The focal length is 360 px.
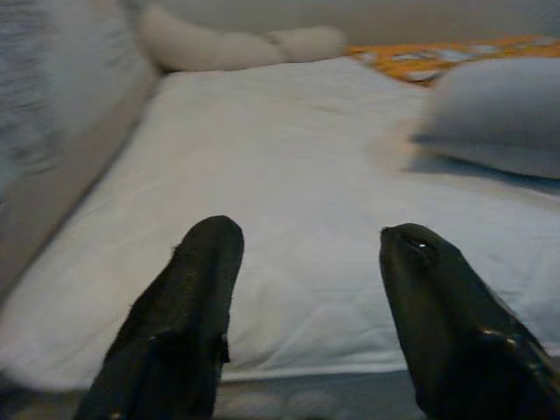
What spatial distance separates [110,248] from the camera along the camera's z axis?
43.4cm

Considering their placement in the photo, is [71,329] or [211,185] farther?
[211,185]

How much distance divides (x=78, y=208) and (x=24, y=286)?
15.3 cm

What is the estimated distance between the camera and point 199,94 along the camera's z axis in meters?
0.97

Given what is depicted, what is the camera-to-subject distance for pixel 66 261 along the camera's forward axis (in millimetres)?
416

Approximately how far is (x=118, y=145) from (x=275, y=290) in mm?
492

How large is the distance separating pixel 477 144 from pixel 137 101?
73.8 centimetres

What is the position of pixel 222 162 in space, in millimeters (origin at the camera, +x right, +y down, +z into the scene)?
(-105, -84, 618)

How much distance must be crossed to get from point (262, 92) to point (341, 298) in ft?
2.38

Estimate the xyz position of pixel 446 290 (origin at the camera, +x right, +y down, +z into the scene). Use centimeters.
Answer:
(3.1, 1.5, 6.8)

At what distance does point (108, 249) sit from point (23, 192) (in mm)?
114

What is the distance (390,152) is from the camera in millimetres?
621

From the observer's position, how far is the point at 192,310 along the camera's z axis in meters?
0.06

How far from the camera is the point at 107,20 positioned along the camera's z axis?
2.634ft

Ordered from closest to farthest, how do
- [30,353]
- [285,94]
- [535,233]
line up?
1. [30,353]
2. [535,233]
3. [285,94]

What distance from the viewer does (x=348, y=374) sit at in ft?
1.17

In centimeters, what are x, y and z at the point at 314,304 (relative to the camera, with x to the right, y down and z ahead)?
(3.2, 9.9, 37.4)

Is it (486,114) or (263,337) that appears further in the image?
(486,114)

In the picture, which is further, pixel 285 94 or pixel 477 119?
pixel 285 94

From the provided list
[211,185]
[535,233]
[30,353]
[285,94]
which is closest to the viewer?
[30,353]

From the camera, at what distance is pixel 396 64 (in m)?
1.12

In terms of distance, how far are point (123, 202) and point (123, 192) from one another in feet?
0.09

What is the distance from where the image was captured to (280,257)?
1.362 ft
